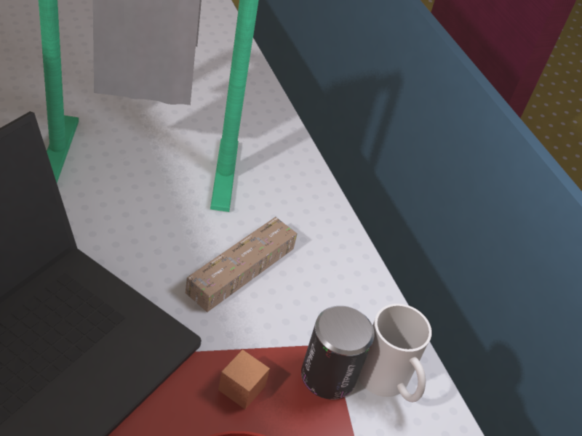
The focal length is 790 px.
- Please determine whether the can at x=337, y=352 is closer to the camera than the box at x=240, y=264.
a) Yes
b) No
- a
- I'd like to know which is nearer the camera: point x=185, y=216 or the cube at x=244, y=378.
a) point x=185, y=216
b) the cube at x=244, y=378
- b
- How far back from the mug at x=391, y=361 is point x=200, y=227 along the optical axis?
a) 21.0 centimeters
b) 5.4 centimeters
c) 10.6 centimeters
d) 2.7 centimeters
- a
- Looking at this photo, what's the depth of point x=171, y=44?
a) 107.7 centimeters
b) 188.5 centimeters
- a
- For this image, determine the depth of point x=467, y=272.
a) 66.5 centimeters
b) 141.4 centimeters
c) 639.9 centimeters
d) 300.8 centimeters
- b
